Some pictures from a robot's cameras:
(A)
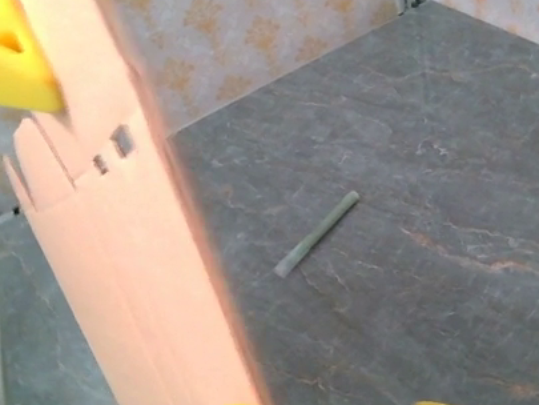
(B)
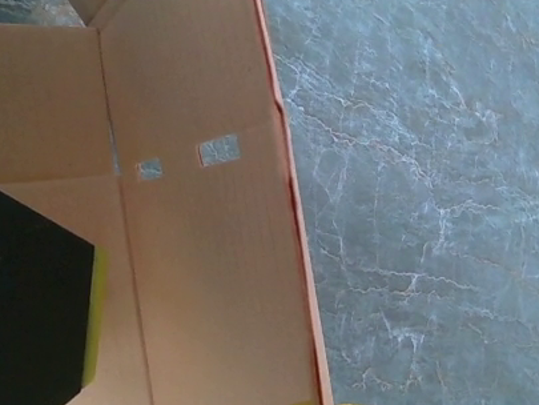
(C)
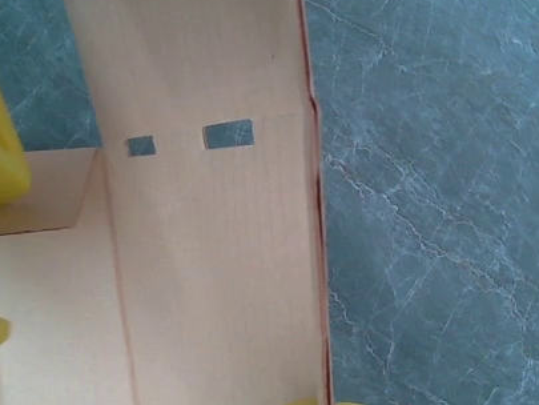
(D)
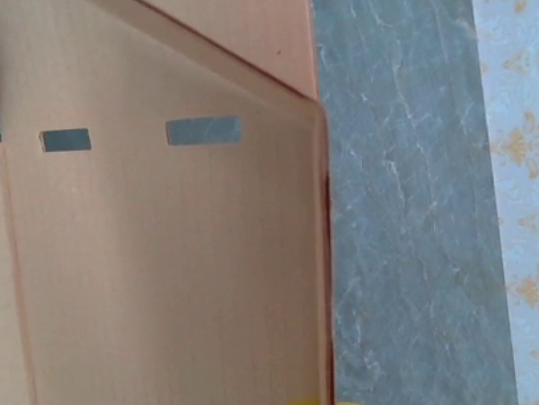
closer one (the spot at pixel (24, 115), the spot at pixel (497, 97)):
The spot at pixel (24, 115).
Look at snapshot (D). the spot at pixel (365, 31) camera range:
34.0 cm.
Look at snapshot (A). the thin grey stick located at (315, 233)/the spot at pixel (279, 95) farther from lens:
The spot at pixel (279, 95).
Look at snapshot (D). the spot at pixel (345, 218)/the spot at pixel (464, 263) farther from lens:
The spot at pixel (464, 263).
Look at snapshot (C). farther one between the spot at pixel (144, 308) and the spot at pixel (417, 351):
The spot at pixel (417, 351).
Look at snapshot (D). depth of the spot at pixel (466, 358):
44.1 cm.
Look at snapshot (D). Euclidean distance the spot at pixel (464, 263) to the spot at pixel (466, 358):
8.7 cm.
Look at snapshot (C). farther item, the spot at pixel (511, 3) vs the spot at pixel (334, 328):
The spot at pixel (511, 3).
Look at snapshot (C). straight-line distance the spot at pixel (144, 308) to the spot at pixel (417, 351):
13.0 cm.
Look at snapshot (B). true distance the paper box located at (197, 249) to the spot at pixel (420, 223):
17.2 cm.
